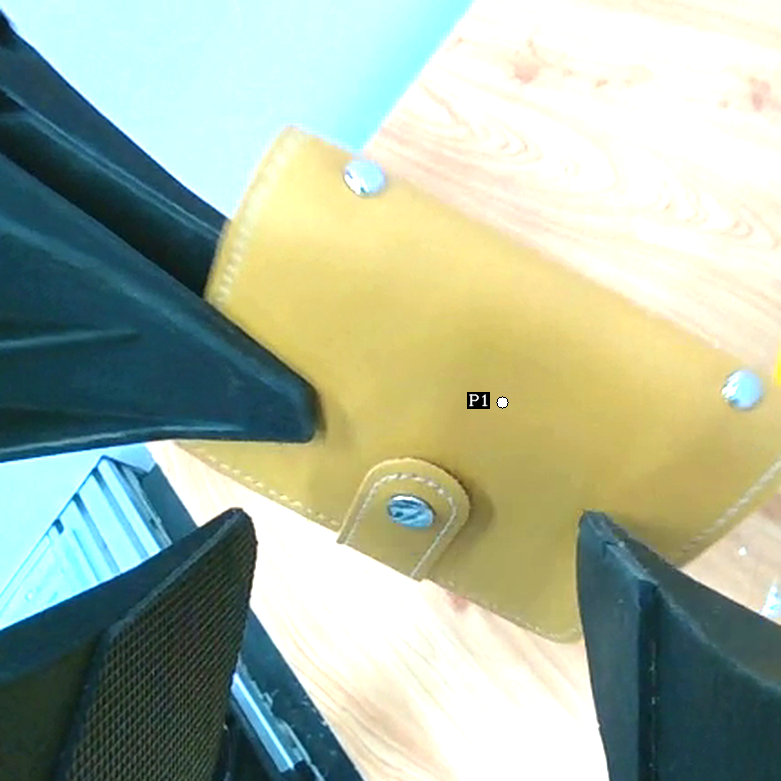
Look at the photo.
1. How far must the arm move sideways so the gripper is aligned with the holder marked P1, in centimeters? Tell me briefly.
1.6 cm right, more or less.
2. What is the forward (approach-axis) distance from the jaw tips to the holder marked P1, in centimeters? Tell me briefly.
Still 1.3 cm.
